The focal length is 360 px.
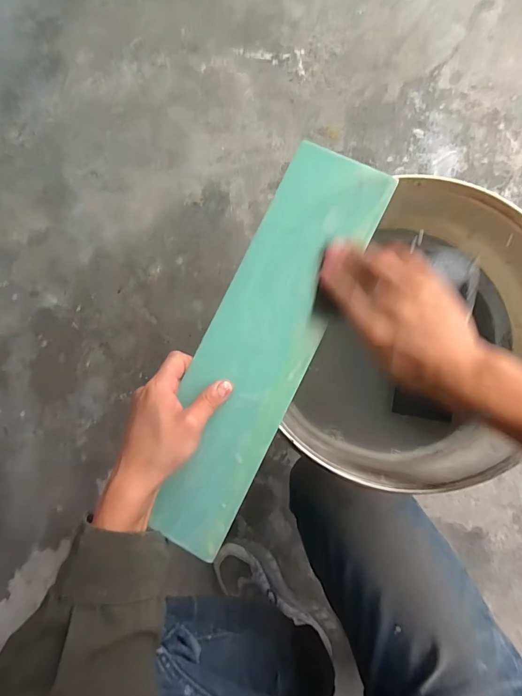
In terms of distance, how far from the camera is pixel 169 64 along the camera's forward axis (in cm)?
79.6

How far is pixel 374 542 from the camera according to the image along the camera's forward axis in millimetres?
385

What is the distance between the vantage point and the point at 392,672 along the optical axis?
358 mm

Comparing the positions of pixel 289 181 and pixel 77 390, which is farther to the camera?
pixel 77 390

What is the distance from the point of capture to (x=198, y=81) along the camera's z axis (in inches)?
30.65

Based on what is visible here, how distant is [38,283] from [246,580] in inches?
29.70

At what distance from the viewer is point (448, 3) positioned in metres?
0.708

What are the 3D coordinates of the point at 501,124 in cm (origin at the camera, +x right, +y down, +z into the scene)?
(45.8, -42.6, 67.8)

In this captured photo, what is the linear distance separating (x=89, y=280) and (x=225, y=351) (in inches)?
22.25

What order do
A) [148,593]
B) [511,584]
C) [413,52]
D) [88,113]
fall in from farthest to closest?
[88,113], [413,52], [511,584], [148,593]

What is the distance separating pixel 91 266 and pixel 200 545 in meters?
0.653

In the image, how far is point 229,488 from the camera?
0.329 meters

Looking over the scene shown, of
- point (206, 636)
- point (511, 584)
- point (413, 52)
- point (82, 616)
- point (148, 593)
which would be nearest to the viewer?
point (82, 616)

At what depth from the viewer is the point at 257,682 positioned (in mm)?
433

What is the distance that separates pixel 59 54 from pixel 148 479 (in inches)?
40.00

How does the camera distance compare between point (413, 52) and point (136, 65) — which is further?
point (136, 65)

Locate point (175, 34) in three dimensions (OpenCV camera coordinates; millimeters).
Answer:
(-191, -701, 795)

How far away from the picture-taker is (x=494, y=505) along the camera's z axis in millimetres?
623

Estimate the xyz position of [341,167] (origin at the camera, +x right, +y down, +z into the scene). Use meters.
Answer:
(0.078, -0.175, 0.345)

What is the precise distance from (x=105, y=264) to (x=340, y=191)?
593mm

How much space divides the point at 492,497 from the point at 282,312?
55.9 centimetres

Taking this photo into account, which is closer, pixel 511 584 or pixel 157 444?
pixel 157 444

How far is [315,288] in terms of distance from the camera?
34.9 cm
